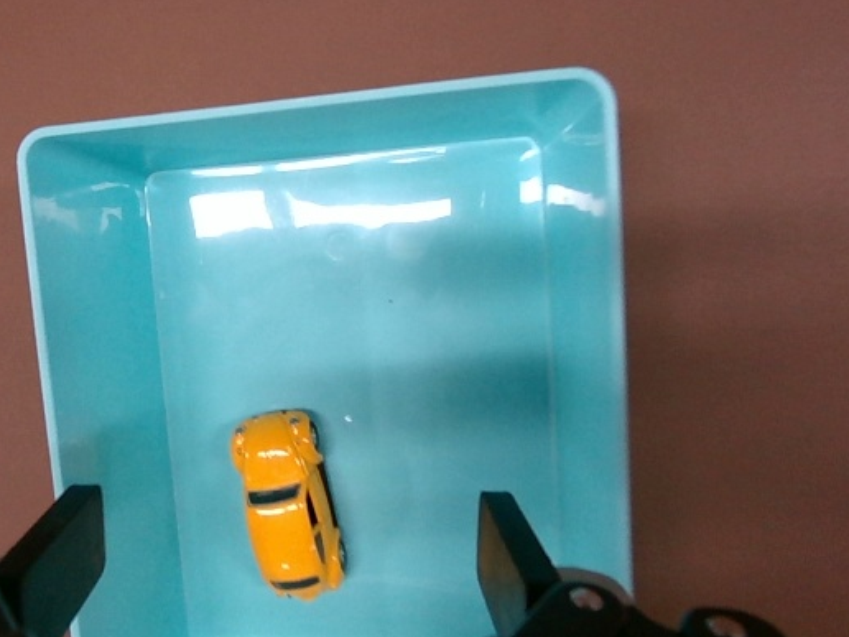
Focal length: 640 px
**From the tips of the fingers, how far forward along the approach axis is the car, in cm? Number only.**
17.2

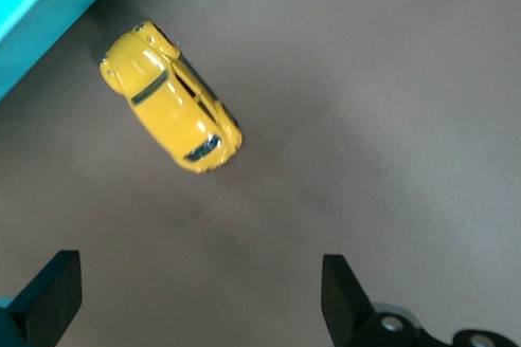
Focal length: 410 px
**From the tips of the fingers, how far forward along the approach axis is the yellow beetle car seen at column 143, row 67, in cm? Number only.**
10.1

